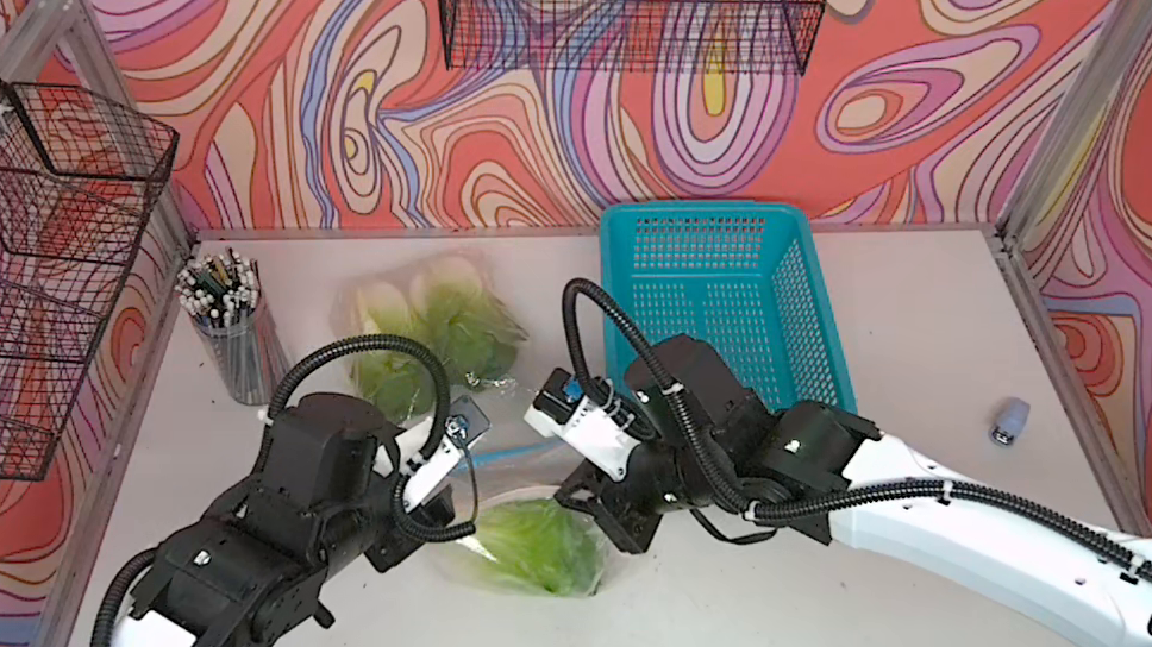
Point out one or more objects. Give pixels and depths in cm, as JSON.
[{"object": "metal pen holder cup", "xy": [219, 288], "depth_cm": 95.5}]
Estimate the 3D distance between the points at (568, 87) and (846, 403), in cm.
51.2
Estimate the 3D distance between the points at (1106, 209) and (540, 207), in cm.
71.8
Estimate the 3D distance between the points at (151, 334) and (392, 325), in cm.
38.6
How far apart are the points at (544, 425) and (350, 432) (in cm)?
18.4
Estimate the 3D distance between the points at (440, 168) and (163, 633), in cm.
80.2
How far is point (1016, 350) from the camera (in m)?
1.12
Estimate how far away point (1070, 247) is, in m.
1.15
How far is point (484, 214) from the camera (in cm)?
124.4
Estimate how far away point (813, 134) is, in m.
1.16
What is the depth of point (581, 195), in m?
1.22
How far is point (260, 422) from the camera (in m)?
0.54
